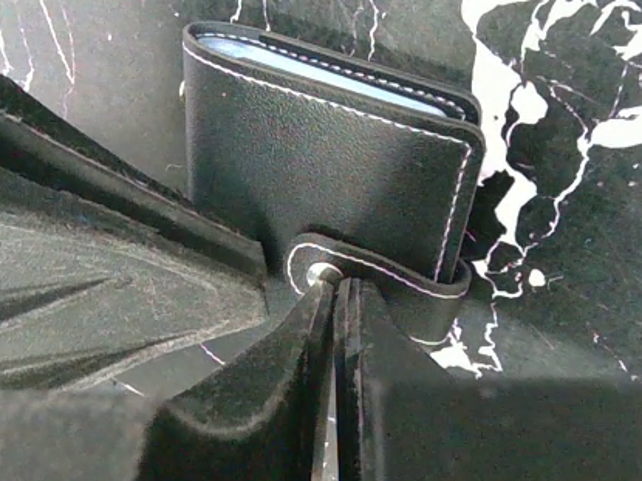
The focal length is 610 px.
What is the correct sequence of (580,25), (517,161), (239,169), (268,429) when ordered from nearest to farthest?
1. (268,429)
2. (580,25)
3. (517,161)
4. (239,169)

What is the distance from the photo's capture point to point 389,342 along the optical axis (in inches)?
3.95

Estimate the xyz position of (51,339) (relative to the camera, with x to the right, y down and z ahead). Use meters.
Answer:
(-0.061, 0.022, 0.144)

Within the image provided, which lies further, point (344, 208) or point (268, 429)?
point (344, 208)

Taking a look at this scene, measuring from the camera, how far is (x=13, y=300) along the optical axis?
0.438ft

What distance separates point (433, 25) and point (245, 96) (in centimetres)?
4.5

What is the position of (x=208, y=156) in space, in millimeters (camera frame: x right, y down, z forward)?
(-29, -21, 157)

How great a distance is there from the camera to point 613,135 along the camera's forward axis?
0.118 m

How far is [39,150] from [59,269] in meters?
0.027

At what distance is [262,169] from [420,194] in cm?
4.1

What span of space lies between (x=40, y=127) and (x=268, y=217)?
5.5 centimetres

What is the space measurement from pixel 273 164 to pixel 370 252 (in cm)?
3.1

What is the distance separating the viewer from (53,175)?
0.459 ft

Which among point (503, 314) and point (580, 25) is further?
point (503, 314)

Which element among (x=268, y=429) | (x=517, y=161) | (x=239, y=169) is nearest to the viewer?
(x=268, y=429)

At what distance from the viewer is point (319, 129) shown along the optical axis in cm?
13.3

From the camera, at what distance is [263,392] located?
8.1 cm

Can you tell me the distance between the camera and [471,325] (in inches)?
6.36

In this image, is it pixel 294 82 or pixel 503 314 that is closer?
pixel 294 82

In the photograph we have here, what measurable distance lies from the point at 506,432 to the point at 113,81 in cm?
17.9

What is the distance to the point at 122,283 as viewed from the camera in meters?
0.138

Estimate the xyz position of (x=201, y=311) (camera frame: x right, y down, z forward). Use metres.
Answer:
(-0.028, 0.017, 0.148)

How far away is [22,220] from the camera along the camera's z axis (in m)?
0.119
